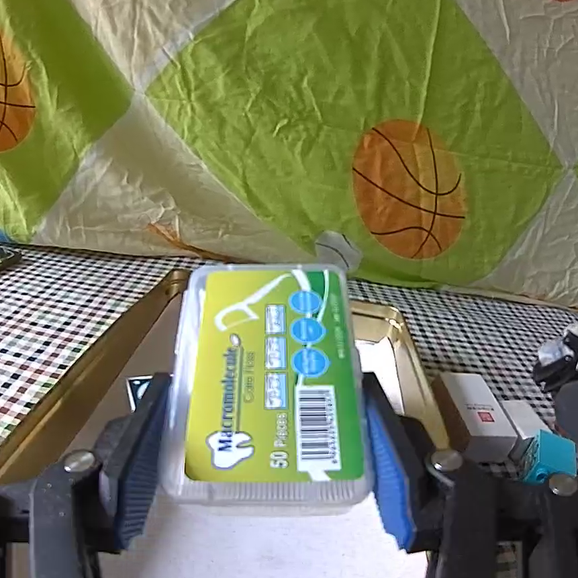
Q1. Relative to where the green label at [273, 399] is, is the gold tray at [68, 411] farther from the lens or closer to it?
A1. farther

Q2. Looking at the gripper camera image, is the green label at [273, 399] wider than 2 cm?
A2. yes

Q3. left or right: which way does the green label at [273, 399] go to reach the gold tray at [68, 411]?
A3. left

